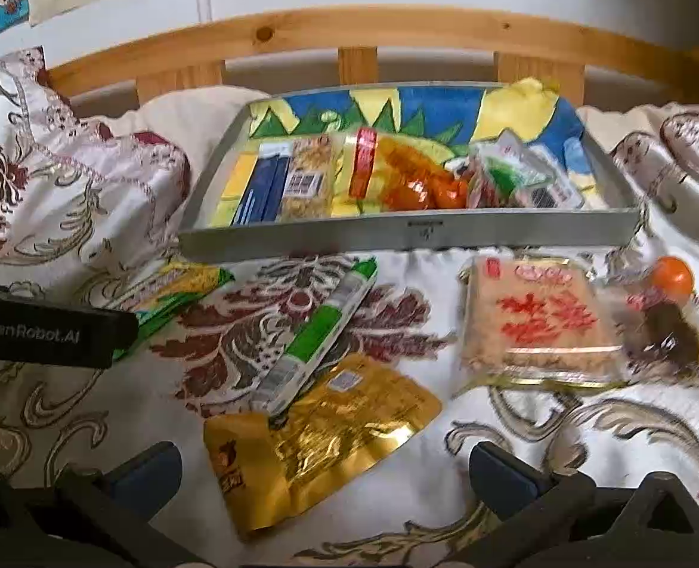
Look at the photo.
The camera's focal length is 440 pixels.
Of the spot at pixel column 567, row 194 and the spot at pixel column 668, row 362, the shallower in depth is the spot at pixel column 668, row 362.
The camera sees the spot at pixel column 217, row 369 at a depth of 9 inches.
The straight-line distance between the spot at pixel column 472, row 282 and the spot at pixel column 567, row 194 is 5 inches.
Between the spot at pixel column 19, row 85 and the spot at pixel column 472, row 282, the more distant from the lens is the spot at pixel column 19, row 85.
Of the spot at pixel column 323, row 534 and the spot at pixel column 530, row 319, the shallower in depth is the spot at pixel column 323, row 534.
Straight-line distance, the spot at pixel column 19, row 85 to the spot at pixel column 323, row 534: 22 inches.
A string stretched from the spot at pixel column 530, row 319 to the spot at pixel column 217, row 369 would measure 6 inches.
